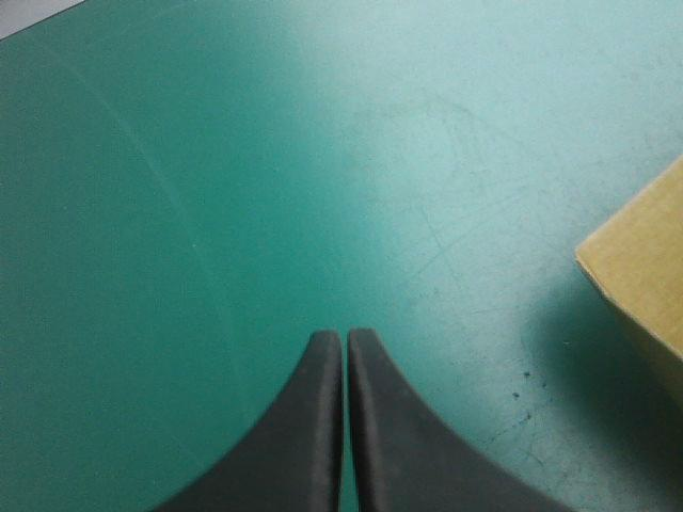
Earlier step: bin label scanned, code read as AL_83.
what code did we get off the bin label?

The bin label code was AL_83.

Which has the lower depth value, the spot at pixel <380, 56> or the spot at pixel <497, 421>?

the spot at pixel <497, 421>

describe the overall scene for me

The camera looks down at a mostly empty teal-green surface with faint scratches and a few dark specks. A tan, cardboard-like object pokes in from the right edge and casts a shadow. Two dark gripper fingers come up from the bottom, nearly touching each other.

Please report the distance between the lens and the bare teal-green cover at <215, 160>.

approximately 394 millimeters

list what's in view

A teal-green surface, part of a tan cardboard-like object, and two dark gripper fingers.

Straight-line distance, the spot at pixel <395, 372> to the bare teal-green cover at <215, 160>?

approximately 325 millimeters

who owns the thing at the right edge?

Can't tell from a photo.

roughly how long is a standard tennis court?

A tennis court is about 23.8 m (78 ft) long.

